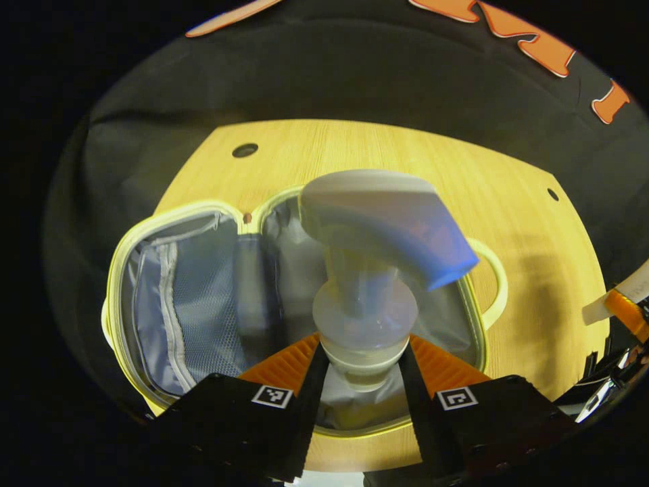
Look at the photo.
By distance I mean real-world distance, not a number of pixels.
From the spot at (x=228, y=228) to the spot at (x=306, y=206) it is 8.8 inches.
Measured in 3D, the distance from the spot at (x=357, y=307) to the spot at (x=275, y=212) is 8.2 inches.
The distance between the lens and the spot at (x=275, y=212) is 10.3 inches.
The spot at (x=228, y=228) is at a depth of 9.9 inches.
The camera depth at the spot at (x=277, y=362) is 3.9 inches.
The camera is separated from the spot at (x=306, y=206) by 2.4 inches.
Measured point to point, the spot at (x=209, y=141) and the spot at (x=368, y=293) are 23.3 inches apart.
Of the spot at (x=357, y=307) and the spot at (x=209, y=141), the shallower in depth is the spot at (x=357, y=307).
